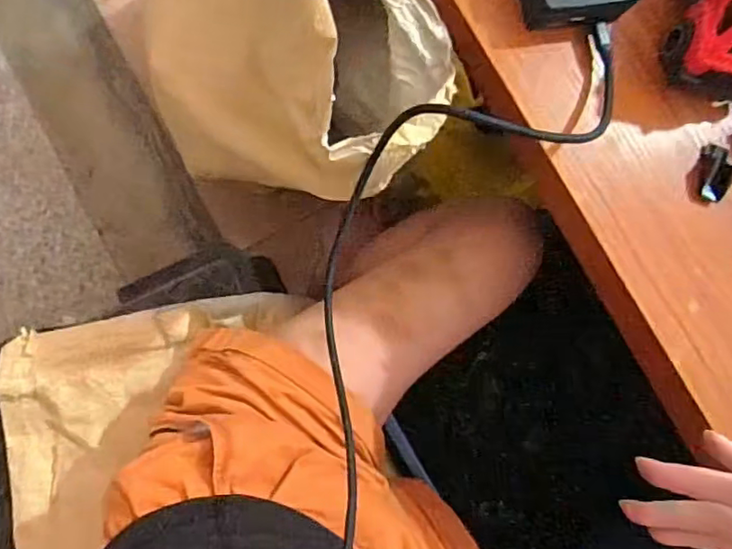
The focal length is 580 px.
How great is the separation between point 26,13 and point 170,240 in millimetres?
488

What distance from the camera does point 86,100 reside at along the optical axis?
3.258 feet

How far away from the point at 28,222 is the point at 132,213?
0.180 m

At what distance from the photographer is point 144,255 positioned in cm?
100.1

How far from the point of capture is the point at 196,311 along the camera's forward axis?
648 millimetres

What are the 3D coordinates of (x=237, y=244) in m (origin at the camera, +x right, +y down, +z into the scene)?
(-0.227, -0.054, 1.005)

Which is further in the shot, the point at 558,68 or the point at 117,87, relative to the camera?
the point at 117,87

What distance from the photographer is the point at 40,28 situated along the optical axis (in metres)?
0.987

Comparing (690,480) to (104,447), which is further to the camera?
(104,447)

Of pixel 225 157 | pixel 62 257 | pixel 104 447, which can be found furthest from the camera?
pixel 62 257

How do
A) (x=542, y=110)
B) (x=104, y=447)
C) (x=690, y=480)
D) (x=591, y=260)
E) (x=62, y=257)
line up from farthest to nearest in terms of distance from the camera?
(x=62, y=257) → (x=104, y=447) → (x=591, y=260) → (x=542, y=110) → (x=690, y=480)

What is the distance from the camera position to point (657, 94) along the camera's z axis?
43.8 cm

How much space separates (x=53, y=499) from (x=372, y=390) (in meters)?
0.382

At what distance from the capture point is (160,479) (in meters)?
0.451

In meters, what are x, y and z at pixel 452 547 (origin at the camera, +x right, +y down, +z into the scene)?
(0.078, 0.253, 0.568)

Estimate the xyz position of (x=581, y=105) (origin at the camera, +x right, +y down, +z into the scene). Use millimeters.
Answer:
(153, -122, 423)

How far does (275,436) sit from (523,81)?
0.335 meters

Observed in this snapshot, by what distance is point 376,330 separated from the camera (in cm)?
53.7

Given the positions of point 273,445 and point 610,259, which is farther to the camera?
point 273,445

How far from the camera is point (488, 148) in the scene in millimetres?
677

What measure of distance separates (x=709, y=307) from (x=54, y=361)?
0.612 meters

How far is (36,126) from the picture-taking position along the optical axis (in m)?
0.994

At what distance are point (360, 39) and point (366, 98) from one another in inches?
2.19
